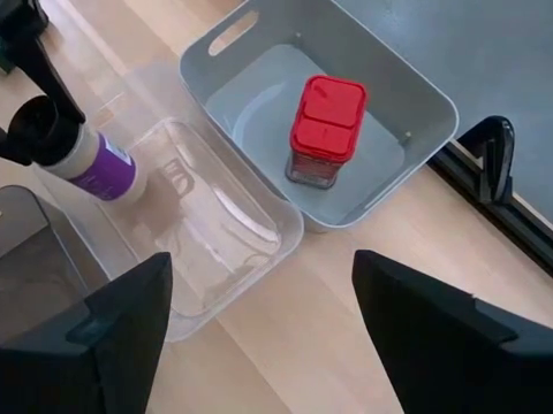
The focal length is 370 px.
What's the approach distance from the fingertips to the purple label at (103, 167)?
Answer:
7.2 in.
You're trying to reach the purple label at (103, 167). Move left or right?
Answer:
Left.
